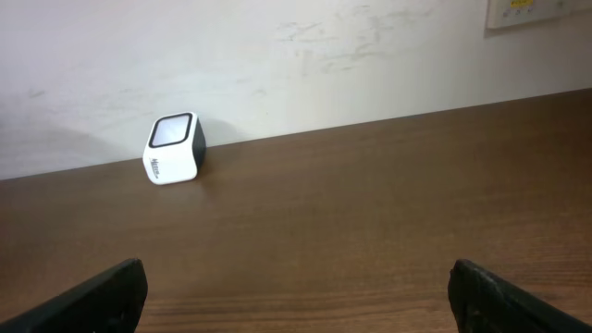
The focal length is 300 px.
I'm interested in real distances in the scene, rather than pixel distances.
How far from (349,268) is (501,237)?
0.159m

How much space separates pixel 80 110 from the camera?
61.8 centimetres

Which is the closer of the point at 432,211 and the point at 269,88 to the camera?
the point at 432,211

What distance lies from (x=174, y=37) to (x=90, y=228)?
355 millimetres

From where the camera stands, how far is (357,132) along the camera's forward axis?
581 mm

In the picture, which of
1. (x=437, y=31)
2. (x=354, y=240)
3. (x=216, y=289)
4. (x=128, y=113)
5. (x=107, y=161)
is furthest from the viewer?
(x=107, y=161)

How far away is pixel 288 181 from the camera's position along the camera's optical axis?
1.544 ft

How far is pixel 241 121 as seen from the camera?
0.623 metres

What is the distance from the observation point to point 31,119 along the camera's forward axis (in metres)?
0.631

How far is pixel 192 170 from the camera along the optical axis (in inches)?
20.54

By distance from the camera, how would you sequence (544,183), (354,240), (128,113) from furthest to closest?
1. (128,113)
2. (544,183)
3. (354,240)

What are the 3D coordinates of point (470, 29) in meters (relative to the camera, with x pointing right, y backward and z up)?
(0.313, -0.526, 0.241)

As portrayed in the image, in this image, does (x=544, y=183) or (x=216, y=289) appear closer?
(x=216, y=289)

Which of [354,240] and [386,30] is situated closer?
[354,240]

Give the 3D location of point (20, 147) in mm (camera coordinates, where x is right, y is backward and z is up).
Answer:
(-610, -665, 40)

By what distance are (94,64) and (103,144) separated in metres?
0.176

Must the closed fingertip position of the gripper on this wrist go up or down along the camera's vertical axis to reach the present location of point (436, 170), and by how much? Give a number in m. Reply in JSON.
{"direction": "up", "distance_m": 0.027}

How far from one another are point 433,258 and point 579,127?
14.63 inches

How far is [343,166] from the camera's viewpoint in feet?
1.574

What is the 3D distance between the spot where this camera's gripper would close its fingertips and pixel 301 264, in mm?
237

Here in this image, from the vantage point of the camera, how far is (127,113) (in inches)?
24.39

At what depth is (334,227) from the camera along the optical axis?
36.2cm

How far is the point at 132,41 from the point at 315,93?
1.163 feet

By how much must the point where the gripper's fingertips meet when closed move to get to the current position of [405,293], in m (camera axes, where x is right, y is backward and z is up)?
(0.101, -0.173, -0.080)

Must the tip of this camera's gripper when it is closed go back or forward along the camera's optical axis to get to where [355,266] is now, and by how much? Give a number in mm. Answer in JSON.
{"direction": "forward", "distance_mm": 210}

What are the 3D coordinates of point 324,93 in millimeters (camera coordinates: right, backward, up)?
(61, -590, 140)

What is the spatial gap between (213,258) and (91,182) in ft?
1.338
